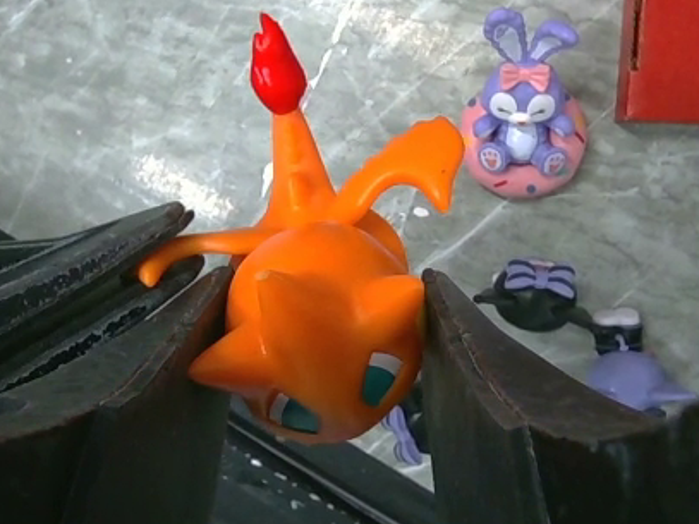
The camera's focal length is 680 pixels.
Of pixel (330,48) and pixel (534,468), which lies nearer to the camera?
=> Pixel (534,468)
How far is pixel (583,421) from me, looking through this camera (millimetres)?
=> 69 mm
Give me the range from the camera to pixel (24,179). (in millimetres)
=> 420 mm
